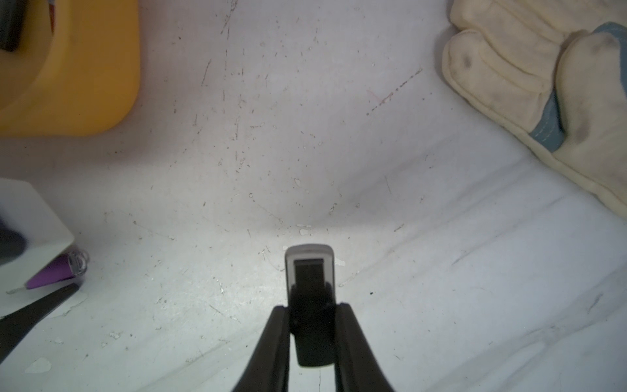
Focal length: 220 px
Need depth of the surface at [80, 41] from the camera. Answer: Around 9.8 centimetres
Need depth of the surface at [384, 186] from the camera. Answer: Around 17.4 centimetres
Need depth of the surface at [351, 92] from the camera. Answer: Around 16.8 centimetres
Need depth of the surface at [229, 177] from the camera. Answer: Around 16.5 centimetres
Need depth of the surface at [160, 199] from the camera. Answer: Around 16.3 centimetres
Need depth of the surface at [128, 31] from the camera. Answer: Around 13.5 centimetres
